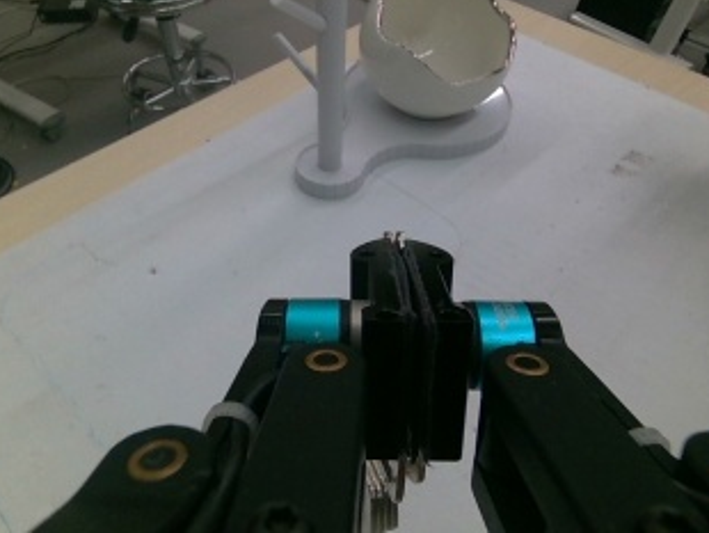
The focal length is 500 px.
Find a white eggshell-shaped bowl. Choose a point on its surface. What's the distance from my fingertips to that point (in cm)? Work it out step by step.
Where the fingertips would meet: pixel (392, 291), depth ≈ 11.4 cm
White eggshell-shaped bowl: pixel (440, 28), depth ≈ 46.6 cm
Forward = object depth - fingertip depth = 46.6 - 11.4 = 35.2 cm
Right of the fingertips ≈ 7.5 cm
Down from the fingertips ≈ -22.4 cm
Distance = √(forward² + right² + down²) = √(35.2² + 7.5² + (-22.4)²) = 42.4 cm
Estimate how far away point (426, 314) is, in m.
0.09
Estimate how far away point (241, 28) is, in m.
1.88
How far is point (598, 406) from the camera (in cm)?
6.3
